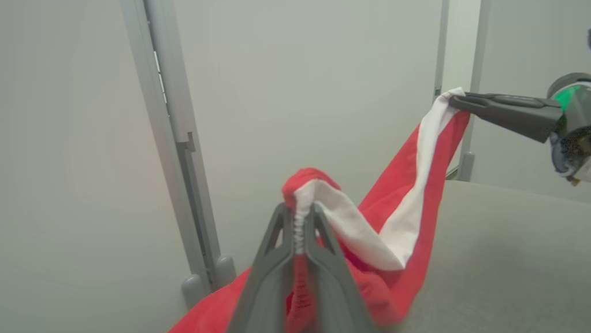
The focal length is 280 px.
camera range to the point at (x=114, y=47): 38.1 centimetres
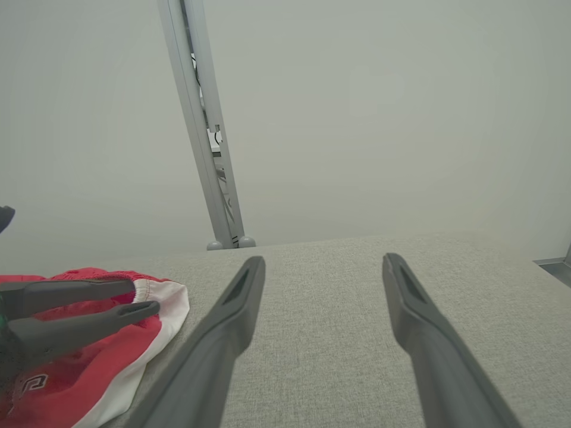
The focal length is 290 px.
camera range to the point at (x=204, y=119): 62.2 centimetres
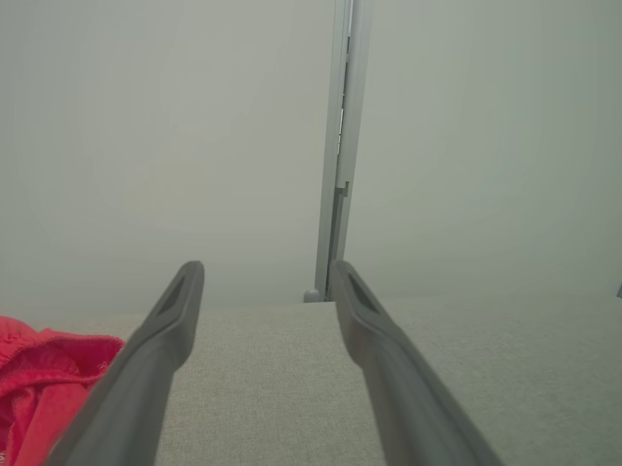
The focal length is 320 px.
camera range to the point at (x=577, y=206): 87.7 centimetres
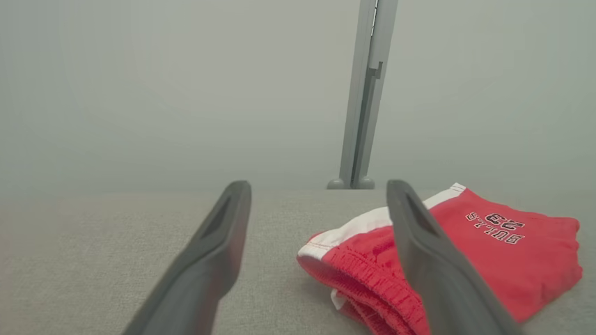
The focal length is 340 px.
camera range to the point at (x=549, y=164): 80.2 centimetres
